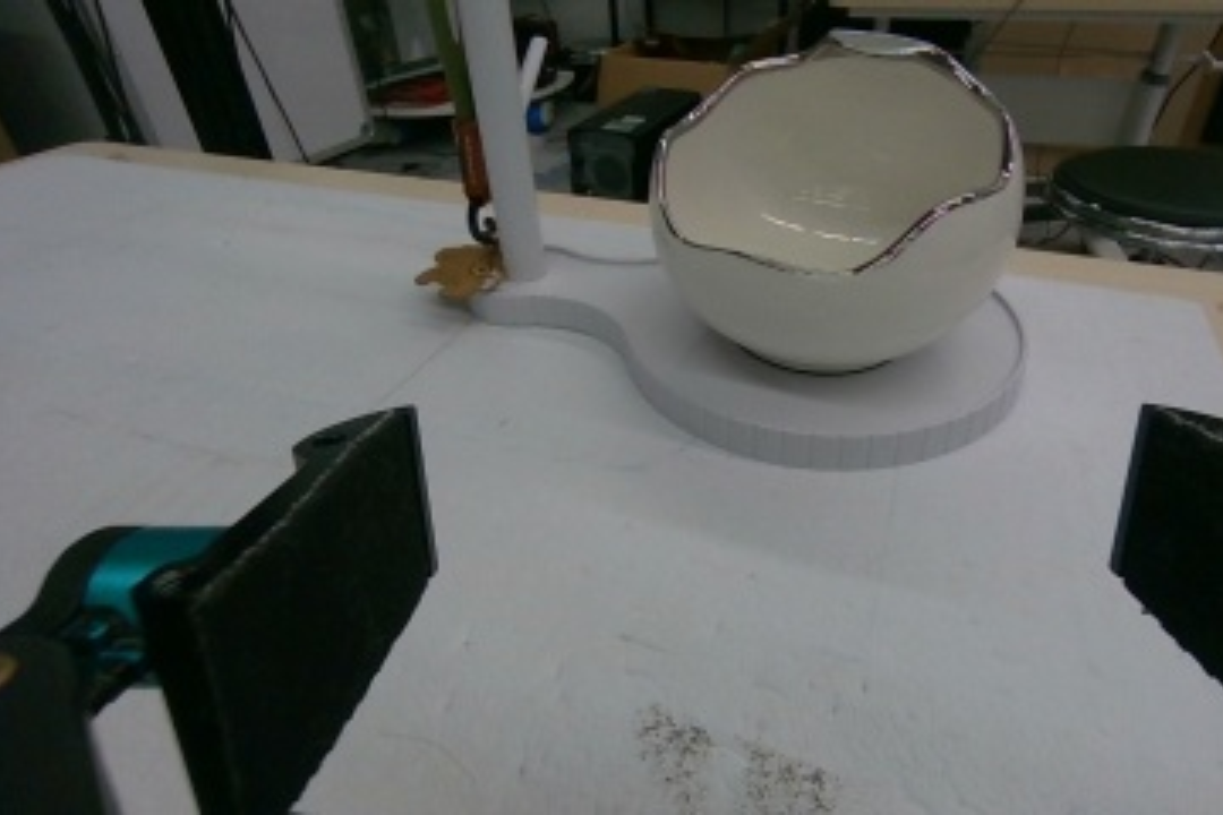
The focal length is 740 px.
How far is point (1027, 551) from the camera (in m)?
0.227
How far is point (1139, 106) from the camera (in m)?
1.576
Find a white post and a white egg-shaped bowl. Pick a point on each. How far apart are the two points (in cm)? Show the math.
White post: at (490, 56), depth ≈ 29.4 cm
White egg-shaped bowl: at (834, 202), depth ≈ 31.4 cm
Gap in the image plane ≈ 15.0 cm
Depth gap = 31.4 - 29.4 = 2.0 cm
Straight-line distance = √(gap in the image plane² + depth gap²) = √(15.0² + 2.0²) = 15.1 cm
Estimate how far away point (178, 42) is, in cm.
118.6
